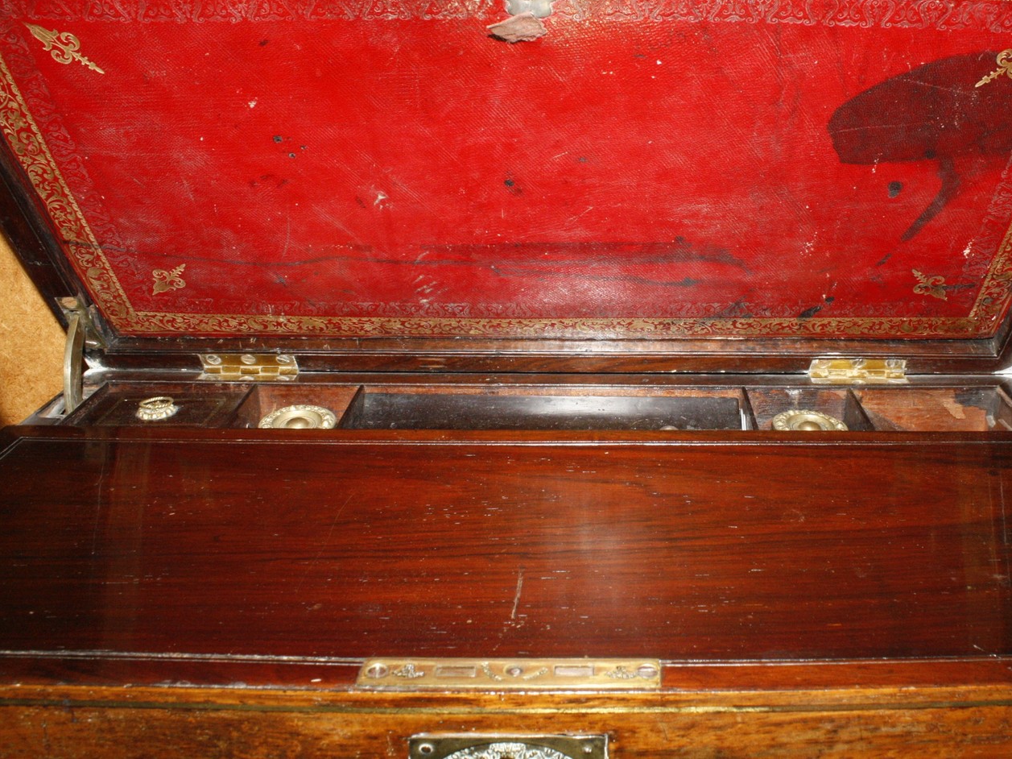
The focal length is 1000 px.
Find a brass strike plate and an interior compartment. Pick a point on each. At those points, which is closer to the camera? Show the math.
Brass strike plate: pixel (510, 673), depth ≈ 30.1 cm
Interior compartment: pixel (548, 408), depth ≈ 45.1 cm
Compare the depths: 30.1 < 45.1
Answer: brass strike plate
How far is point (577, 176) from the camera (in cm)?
37.9
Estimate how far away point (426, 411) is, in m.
0.450
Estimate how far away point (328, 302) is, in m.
0.421
